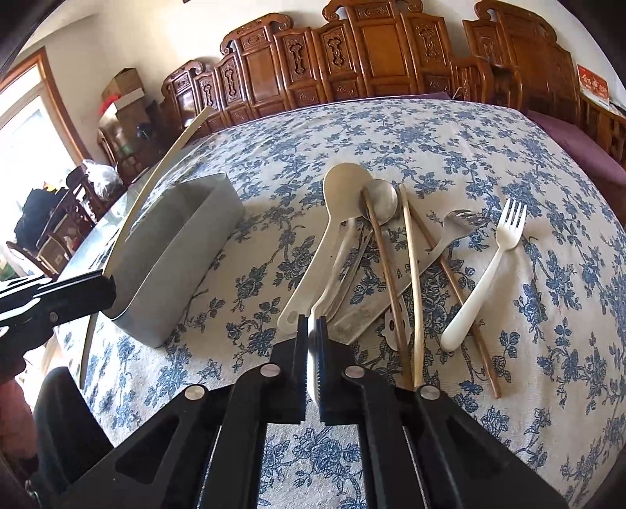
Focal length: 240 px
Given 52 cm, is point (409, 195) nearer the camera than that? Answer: Yep.
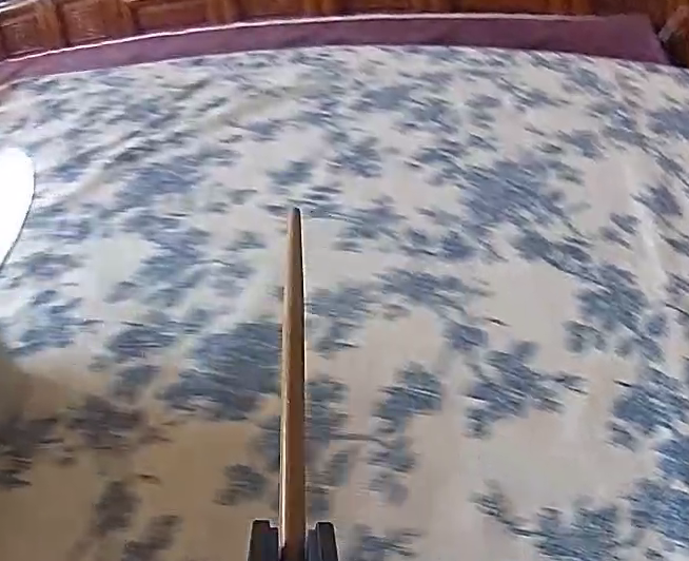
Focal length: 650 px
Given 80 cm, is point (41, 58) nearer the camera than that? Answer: Nope.
